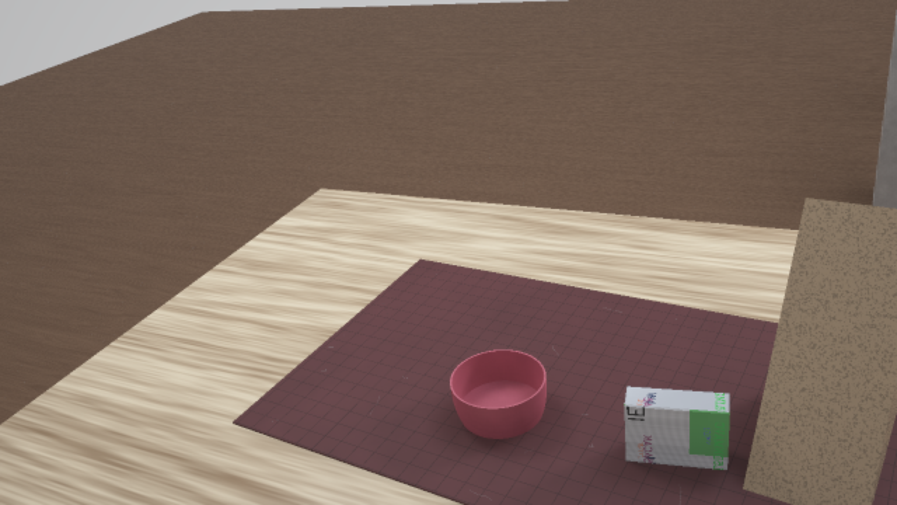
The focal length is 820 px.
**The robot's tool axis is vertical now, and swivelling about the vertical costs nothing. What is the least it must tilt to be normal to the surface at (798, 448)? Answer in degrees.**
51

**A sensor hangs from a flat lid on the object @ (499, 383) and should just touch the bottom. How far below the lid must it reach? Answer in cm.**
2.6

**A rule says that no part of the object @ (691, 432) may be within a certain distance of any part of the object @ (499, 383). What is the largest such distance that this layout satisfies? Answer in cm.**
6.0

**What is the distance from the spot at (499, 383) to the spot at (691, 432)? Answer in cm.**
15.6

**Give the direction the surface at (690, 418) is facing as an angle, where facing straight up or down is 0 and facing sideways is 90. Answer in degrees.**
89

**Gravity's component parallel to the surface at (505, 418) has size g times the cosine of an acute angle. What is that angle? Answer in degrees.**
3

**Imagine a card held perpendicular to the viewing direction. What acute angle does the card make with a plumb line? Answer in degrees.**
28

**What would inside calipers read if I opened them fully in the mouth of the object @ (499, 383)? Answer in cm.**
6.6

